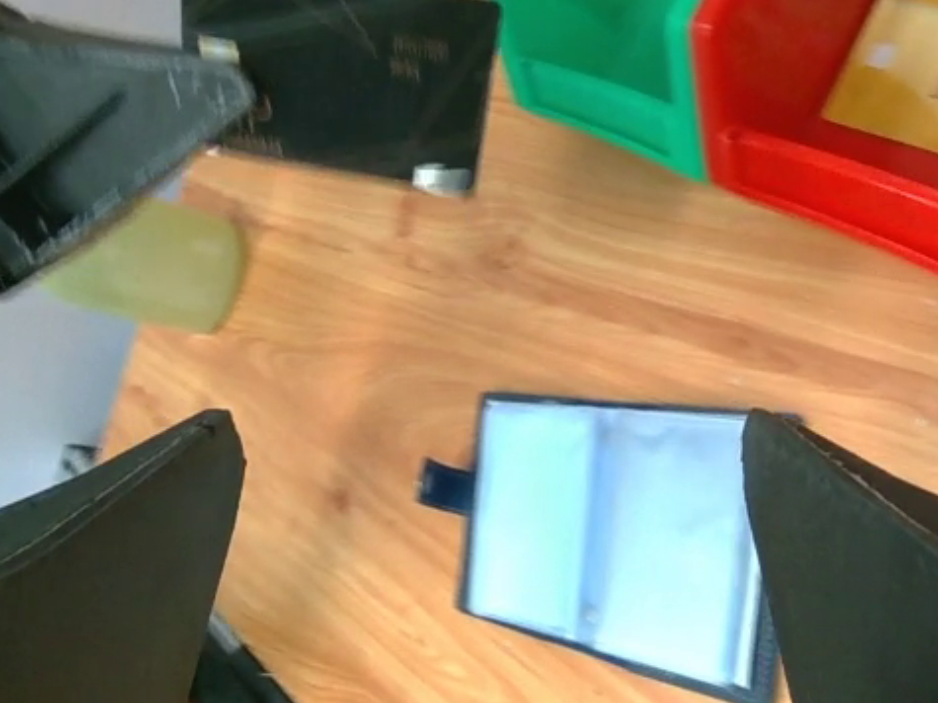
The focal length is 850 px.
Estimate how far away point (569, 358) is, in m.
0.386
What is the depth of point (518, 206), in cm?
42.9
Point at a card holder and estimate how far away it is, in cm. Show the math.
Pixel: (619, 540)
Edges: (593, 654), (611, 404)
Span in pixels = √((611 - 593)² + (654 - 404)²) = 251 px
Real span ≈ 10.0 cm
Depth = focal length · real span / span in pixels = 850 · 10.0 / 251 = 33.9 cm
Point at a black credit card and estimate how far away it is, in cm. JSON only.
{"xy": [344, 64], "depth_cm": 22.6}
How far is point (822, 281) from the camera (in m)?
0.309
